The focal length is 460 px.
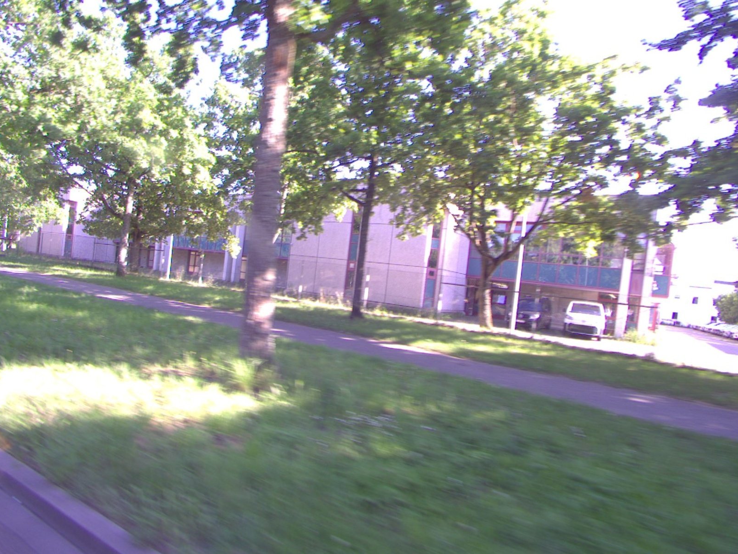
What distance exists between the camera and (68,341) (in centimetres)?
618

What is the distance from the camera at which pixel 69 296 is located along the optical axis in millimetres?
11546

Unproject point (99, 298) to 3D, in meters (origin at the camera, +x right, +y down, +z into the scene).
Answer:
(-7.06, 0.56, 11.71)

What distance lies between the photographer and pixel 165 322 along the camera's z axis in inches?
358

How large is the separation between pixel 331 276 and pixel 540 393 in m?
24.5

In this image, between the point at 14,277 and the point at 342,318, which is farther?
the point at 14,277

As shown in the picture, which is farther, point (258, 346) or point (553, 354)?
point (553, 354)

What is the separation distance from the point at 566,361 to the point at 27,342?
393 inches

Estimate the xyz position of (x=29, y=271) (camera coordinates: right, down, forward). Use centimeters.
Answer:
(-1417, -21, 1854)

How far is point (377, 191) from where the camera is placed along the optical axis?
15.8m

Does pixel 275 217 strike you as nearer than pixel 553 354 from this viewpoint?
Yes

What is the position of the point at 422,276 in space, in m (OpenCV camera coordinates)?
(3.22, -0.04, 27.66)

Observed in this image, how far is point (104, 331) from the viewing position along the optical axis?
7.47 meters

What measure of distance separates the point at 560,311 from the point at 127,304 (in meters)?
26.8

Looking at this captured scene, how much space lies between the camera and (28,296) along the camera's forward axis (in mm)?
10592

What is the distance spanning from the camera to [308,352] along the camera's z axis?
24.7ft

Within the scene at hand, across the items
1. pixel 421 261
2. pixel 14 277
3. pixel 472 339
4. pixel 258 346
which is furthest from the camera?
pixel 421 261

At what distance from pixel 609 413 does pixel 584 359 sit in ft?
18.0

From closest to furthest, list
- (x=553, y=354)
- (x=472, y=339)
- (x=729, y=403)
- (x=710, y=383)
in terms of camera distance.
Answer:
(x=729, y=403)
(x=710, y=383)
(x=553, y=354)
(x=472, y=339)

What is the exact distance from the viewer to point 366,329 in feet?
38.7

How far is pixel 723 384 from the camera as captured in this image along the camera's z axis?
9.63 meters

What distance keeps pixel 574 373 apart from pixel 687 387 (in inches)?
80.7

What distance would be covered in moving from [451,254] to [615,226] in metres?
16.9
